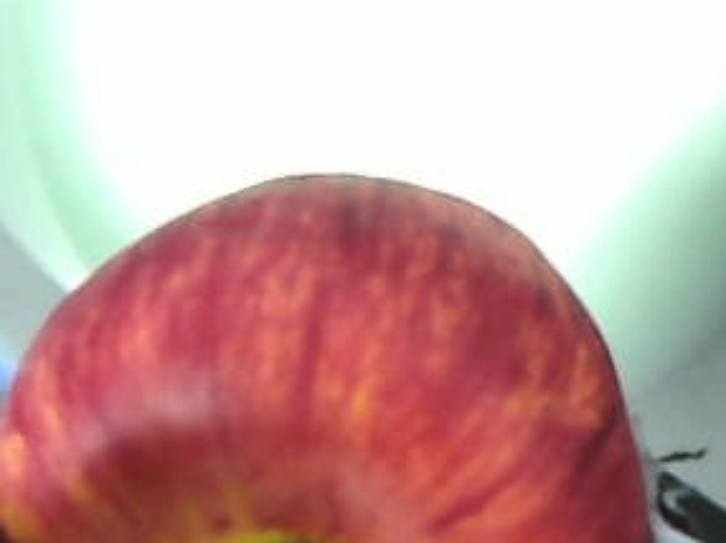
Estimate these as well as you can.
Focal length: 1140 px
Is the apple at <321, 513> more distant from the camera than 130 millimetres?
No.
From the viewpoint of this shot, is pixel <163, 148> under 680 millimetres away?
Yes.
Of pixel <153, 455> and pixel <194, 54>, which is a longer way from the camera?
Pixel <194, 54>.
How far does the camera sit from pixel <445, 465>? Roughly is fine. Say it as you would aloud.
Ninety-seven millimetres.
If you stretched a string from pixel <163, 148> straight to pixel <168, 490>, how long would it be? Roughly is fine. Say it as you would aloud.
One hundred ninety-three millimetres.
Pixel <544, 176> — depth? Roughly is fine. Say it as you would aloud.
Two hundred sixty-two millimetres.
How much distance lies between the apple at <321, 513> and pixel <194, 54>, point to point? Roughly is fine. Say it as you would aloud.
Two hundred millimetres.
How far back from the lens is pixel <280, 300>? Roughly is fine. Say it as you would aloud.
Ninety-nine millimetres.
